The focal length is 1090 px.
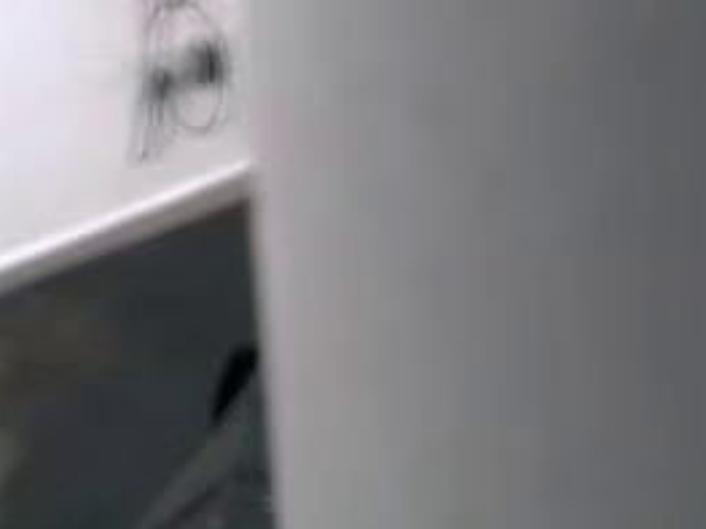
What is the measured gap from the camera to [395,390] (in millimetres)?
52

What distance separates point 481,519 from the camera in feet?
0.176

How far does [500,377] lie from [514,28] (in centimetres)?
1.6

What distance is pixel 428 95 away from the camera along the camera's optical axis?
0.045m

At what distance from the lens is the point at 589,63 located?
4.1 cm

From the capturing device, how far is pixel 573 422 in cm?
4.9

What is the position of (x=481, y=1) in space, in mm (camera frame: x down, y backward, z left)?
(-11, -42, -5)

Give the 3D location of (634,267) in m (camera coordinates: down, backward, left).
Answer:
(0.000, -0.045, -0.012)

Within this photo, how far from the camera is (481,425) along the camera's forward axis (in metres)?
0.051

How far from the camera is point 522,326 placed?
0.048 meters

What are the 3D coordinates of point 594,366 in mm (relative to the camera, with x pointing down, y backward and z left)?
(5, -48, -11)

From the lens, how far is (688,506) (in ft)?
0.163

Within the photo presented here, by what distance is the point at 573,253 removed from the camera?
4.5cm
